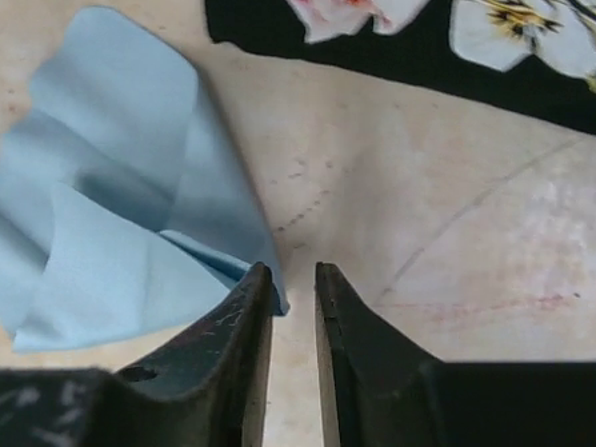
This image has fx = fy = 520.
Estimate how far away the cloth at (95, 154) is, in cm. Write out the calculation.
Actual size: about 11.0 cm
Edges: (73, 20), (126, 338)
Size in pixels = sqrt((126 - 73)^2 + (338 - 20)^2) = 322 px
Distance from the camera = focal length * actual size / size in pixels = 520 * 11.0 / 322 = 17.8 cm
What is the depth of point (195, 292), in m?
0.171
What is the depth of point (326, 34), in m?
0.137
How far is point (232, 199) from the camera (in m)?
0.169
